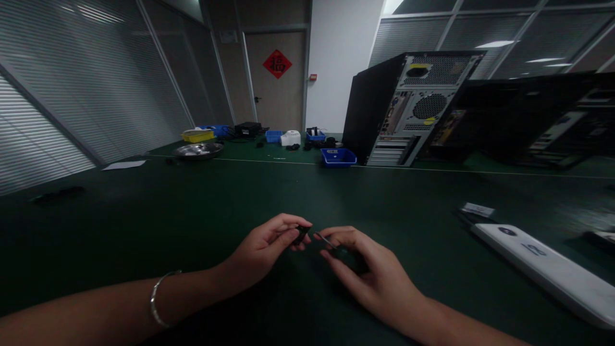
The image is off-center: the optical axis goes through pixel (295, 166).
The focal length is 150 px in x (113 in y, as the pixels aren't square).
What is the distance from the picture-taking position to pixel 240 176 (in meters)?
0.58

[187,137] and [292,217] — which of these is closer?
[292,217]

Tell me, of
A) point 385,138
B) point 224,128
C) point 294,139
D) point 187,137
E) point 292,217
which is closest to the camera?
point 292,217

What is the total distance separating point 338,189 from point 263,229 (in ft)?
1.32

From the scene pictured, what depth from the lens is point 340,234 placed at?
0.18 metres

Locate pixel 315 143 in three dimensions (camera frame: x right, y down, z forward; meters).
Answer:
(0.105, -0.162, 0.783)

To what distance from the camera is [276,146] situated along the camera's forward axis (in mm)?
813

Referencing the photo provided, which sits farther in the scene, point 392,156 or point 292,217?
point 392,156

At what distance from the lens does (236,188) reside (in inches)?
22.01

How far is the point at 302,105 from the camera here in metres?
2.88

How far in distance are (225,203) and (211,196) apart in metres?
0.07

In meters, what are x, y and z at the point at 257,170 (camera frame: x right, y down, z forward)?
(-0.153, 0.017, 0.593)

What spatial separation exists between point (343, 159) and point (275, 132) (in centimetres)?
53.1

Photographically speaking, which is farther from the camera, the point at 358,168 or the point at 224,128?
the point at 224,128

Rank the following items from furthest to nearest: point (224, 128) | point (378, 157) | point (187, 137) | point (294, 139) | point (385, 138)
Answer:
point (224, 128)
point (187, 137)
point (294, 139)
point (378, 157)
point (385, 138)

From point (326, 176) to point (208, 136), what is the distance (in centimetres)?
82.3

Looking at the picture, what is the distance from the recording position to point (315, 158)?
64.9 centimetres

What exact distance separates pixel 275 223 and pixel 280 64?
3431mm

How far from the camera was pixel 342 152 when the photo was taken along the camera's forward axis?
24.45 inches

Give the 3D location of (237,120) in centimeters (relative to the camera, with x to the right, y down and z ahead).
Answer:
(-134.3, -140.9, 343.7)

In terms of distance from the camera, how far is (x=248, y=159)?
25.61 inches

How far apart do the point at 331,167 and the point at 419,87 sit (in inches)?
15.51

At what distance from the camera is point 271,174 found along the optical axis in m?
0.58
